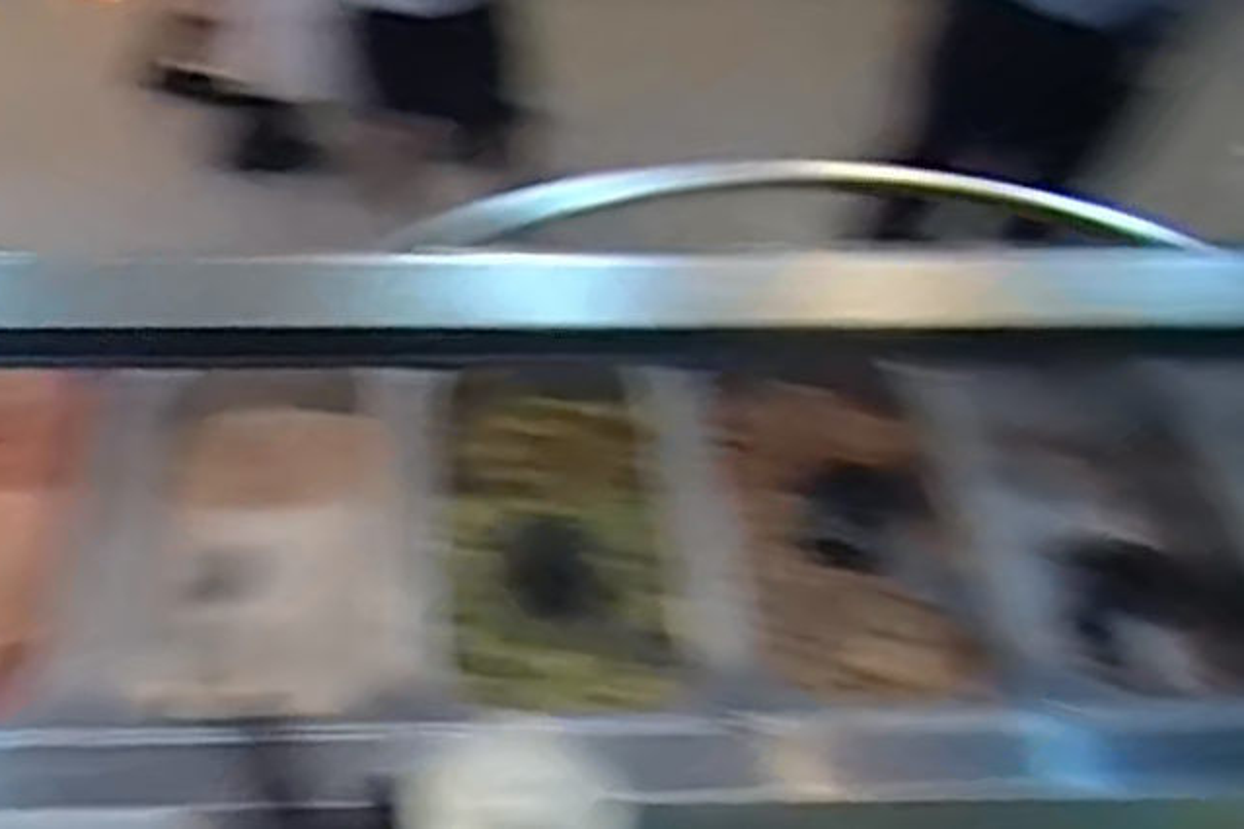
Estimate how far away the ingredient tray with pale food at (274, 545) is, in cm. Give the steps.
Edges: (274, 407), (274, 714)
Physical size ~ 18.8 cm
Size in pixels = 714 - 407 = 307 px
Focal length ~ 1500 px
Depth = focal length * physical size / size in pixels = 1500 * 18.8 / 307 = 91.9 cm
